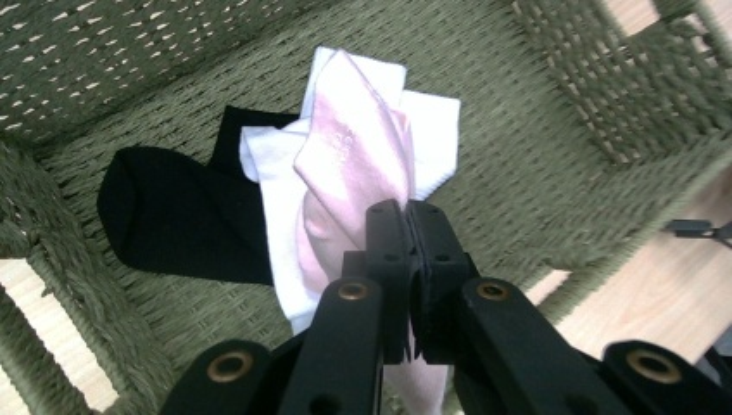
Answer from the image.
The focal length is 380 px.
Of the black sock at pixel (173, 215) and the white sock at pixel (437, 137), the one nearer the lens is the black sock.
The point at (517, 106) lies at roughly 31.4cm from the camera.
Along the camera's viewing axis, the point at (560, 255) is 22.6cm out.
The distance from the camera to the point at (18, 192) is 19.6cm.
